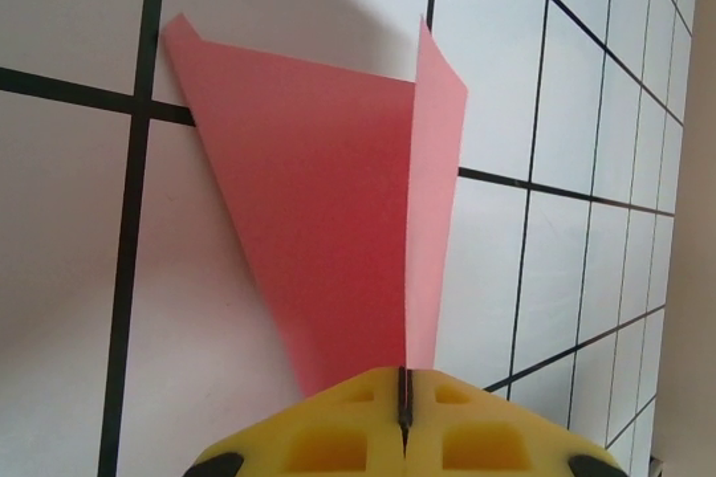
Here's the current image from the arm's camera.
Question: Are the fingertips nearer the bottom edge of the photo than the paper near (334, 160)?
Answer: Yes.

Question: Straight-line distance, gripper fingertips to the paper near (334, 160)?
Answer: Something like 7.0 cm.

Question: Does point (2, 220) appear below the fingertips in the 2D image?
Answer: No.

